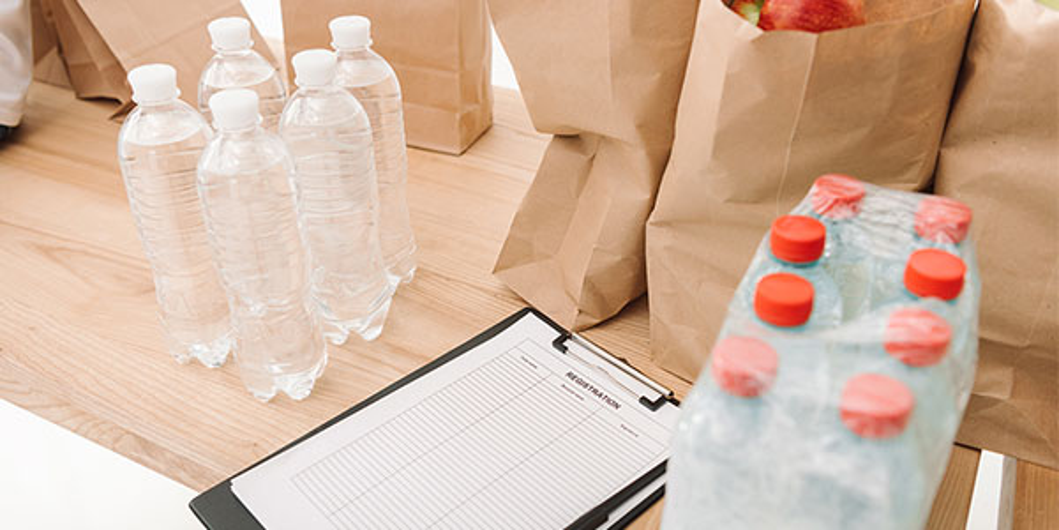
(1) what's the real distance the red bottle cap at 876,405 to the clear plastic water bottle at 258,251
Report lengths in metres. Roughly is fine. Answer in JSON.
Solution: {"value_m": 0.40}
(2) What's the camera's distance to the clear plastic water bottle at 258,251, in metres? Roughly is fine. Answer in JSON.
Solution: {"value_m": 0.79}
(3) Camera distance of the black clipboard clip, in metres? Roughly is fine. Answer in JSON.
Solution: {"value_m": 0.83}
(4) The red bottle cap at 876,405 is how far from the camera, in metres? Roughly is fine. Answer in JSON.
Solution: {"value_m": 0.55}
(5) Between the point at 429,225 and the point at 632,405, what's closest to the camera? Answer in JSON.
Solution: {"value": "point at 632,405"}
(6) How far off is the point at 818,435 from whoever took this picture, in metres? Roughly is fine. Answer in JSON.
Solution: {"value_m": 0.56}
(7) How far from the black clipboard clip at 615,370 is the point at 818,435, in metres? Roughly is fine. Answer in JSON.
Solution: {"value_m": 0.28}
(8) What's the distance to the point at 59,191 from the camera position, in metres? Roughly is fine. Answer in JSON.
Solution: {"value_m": 1.02}
